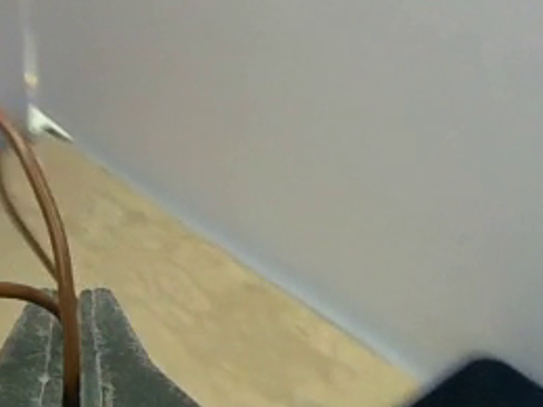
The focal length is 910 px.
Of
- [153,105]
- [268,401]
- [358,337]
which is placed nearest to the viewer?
[268,401]

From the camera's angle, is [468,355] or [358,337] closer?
[468,355]

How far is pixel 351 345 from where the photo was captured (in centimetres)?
70.2

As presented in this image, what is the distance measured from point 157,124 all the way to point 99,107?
0.080 m

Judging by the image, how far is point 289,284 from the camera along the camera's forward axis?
2.435ft

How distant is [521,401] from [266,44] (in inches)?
11.55

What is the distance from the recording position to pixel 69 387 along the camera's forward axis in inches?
3.86

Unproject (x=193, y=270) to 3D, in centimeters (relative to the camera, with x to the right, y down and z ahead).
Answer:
(-6.6, 5.5, 74.5)

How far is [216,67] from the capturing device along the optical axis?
703 mm

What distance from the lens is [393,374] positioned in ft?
2.246

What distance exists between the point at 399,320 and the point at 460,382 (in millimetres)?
72

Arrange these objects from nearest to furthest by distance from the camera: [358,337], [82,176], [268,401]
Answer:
[268,401]
[358,337]
[82,176]

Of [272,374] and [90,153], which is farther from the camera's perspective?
[90,153]

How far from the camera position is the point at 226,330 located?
69.4 centimetres

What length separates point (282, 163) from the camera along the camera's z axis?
698 millimetres

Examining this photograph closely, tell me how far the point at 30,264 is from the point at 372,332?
0.274 meters

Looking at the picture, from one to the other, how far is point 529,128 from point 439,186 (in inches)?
3.02

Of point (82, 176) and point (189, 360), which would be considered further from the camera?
point (82, 176)

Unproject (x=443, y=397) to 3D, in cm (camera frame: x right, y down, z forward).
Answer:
(10.8, 12.6, 62.2)

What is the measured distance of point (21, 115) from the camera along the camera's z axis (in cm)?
90.4

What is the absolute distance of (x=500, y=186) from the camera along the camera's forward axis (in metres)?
0.584

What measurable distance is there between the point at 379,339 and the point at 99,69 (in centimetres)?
33.6

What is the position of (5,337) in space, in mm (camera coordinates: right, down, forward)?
(-199, 101, 657)
